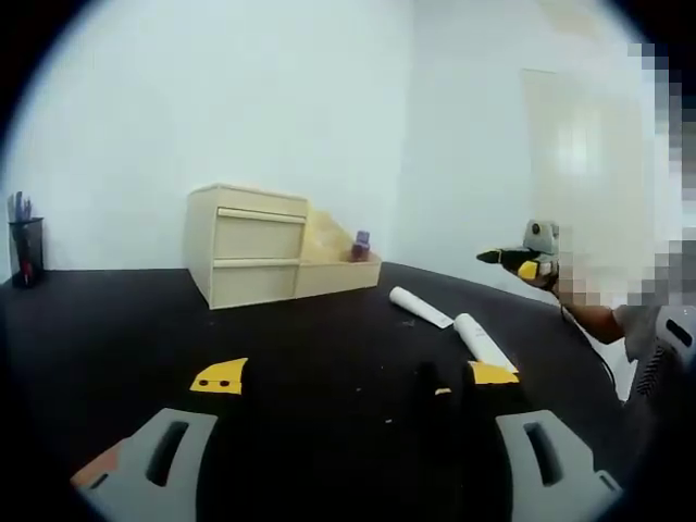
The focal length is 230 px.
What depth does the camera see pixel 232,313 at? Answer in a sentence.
Pixel 232,313 has a depth from the camera of 9.5 in.
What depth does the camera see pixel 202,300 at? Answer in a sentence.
Pixel 202,300 has a depth from the camera of 10.0 in.
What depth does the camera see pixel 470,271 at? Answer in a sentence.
Pixel 470,271 has a depth from the camera of 28.3 in.
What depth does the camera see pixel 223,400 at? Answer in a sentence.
Pixel 223,400 has a depth from the camera of 2.6 in.
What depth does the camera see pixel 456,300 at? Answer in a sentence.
Pixel 456,300 has a depth from the camera of 18.0 in.
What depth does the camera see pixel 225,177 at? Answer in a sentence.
Pixel 225,177 has a depth from the camera of 15.2 in.
